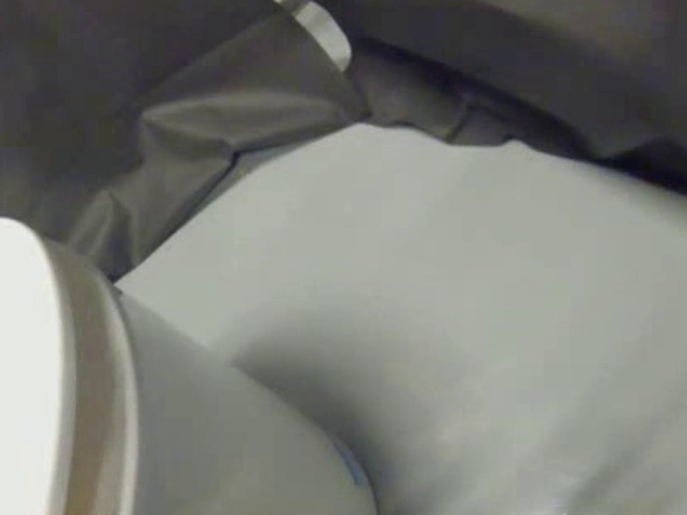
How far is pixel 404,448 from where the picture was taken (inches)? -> 20.7
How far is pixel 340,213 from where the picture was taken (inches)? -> 28.9
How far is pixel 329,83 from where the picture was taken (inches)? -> 32.2
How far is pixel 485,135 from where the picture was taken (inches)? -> 25.9
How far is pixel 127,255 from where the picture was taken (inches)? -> 38.3
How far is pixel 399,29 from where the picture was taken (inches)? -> 21.7
